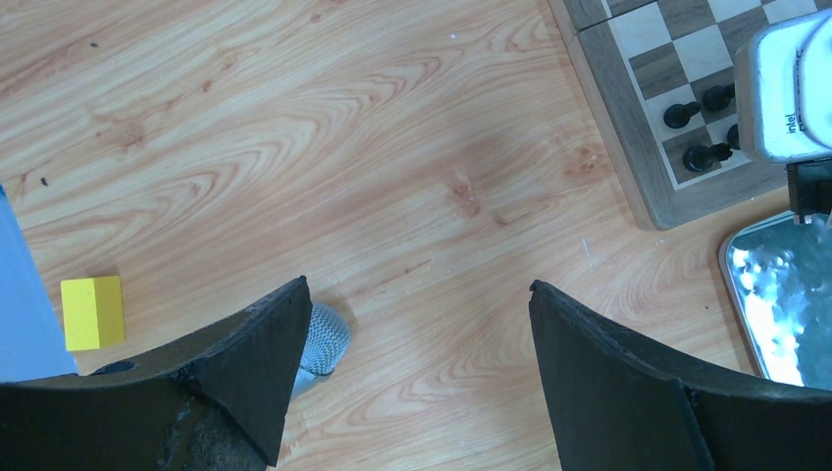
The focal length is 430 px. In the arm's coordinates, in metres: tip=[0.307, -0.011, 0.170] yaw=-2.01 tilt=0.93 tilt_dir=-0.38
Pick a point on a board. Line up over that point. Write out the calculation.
Board: pixel (653, 49)
Going straight down, the gripper lands at: (437, 272)
Gap right in the image: about 0.142 m
Gap up in the image: about 0.150 m
Image right, in the arm's axes = (cos(yaw), sin(yaw)) = (cos(-2.01), sin(-2.01)) = (-0.425, -0.905)
Image up, in the arm's axes = (-sin(yaw), cos(yaw)) = (0.905, -0.425)
Move = gap right * image right + gap up * image up = 0.142 * (-0.425, -0.905) + 0.150 * (0.905, -0.425) = (0.075, -0.192) m
Target = tip + move = (0.307, -0.011) + (0.075, -0.192) = (0.382, -0.203) m
Length of the move = sqrt(0.075^2 + (-0.192)^2) = 0.206 m
Lined up before moving (within 0.02 m)? 0.206 >= 0.02, so no
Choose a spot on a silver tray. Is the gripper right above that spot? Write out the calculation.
Silver tray: pixel (775, 257)
Going straight down, the gripper lands at: (437, 272)
Gap right in the image: about 0.235 m
Gap up in the image: about 0.014 m
Image right, in the arm's axes = (cos(yaw), sin(yaw)) = (cos(-2.01), sin(-2.01)) = (-0.425, -0.905)
Image up, in the arm's axes = (-sin(yaw), cos(yaw)) = (0.905, -0.425)
Move = gap right * image right + gap up * image up = 0.235 * (-0.425, -0.905) + 0.014 * (0.905, -0.425) = (-0.087, -0.219) m
Target = tip + move = (0.307, -0.011) + (-0.087, -0.219) = (0.220, -0.230) m
Length of the move = sqrt((-0.087)^2 + (-0.219)^2) = 0.236 m
Lined up (within 0.02 m)? 0.236 >= 0.02, so no
